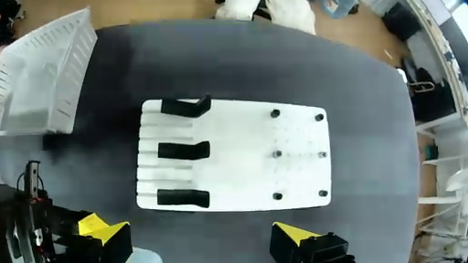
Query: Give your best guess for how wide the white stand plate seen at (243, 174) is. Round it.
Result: 16 cm
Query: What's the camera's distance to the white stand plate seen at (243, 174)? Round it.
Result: 27 cm
